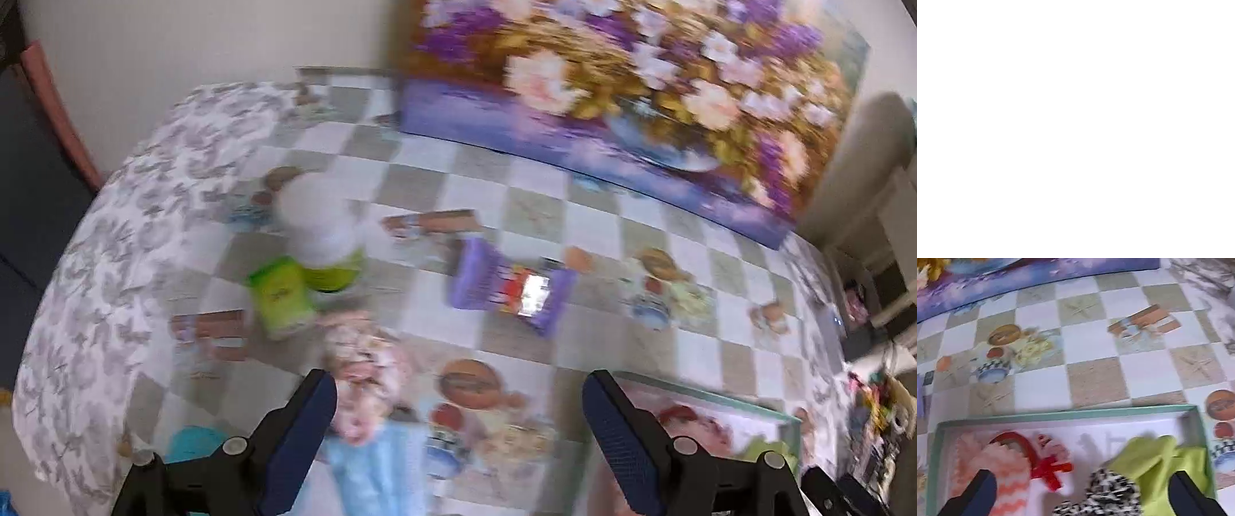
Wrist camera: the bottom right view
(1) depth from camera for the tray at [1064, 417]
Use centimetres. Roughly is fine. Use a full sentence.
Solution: The estimated depth of the tray at [1064, 417] from the camera is 25 cm.
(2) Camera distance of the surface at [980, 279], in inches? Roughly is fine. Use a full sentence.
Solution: The surface at [980, 279] appears at a camera distance of 15 in.
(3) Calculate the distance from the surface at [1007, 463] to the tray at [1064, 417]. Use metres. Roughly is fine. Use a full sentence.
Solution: The tray at [1064, 417] lies at a distance from the surface at [1007, 463] of about 0.08 m.
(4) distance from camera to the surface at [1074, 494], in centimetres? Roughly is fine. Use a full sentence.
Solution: The depth of the surface at [1074, 494] is 23 cm.
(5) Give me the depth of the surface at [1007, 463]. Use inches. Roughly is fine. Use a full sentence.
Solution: In this image, the depth of the surface at [1007, 463] is roughly 8 in.
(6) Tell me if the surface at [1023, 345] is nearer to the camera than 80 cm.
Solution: yes
